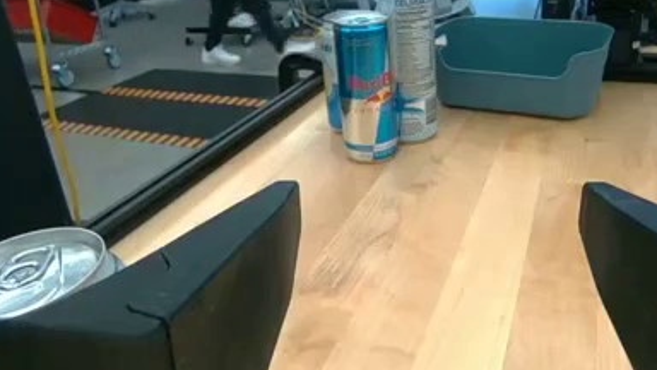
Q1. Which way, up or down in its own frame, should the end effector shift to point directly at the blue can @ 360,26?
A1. down

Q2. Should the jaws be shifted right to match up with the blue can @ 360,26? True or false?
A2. false

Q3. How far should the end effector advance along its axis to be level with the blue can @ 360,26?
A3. 423 mm

